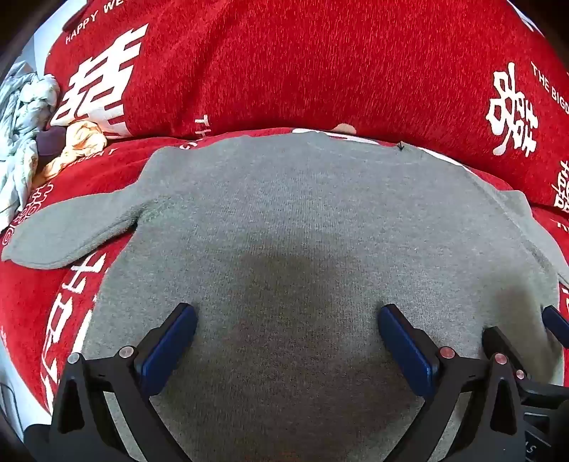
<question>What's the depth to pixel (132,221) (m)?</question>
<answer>It's 0.156 meters away.</answer>
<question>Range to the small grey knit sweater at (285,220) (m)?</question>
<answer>Estimated at 0.158 meters.</answer>
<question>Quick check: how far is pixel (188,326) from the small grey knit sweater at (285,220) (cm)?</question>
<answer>It comes to 9.7 centimeters.</answer>
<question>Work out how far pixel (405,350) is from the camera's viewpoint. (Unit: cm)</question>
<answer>I'd say 7.5 centimeters.</answer>
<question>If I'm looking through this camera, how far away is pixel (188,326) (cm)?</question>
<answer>Roughly 9.6 centimeters.</answer>
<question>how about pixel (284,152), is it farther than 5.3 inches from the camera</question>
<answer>yep</answer>
